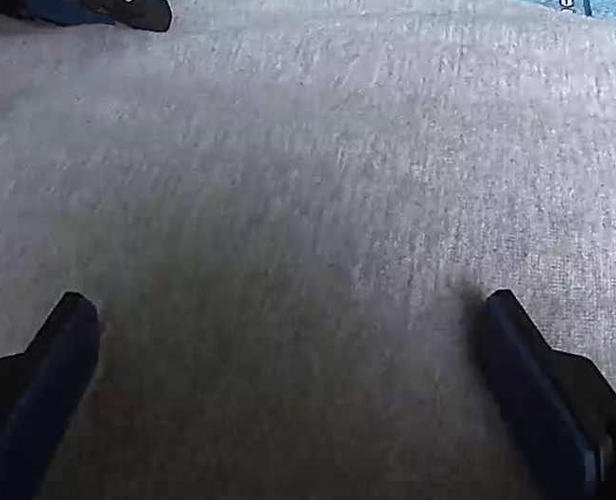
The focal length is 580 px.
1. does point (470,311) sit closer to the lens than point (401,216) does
yep
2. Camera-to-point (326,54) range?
8.4 inches, roughly.
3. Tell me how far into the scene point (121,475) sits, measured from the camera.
Close to 4.5 inches.
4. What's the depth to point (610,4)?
Approximately 10.3 inches.
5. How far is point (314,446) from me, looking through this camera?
Estimated at 4.5 inches.
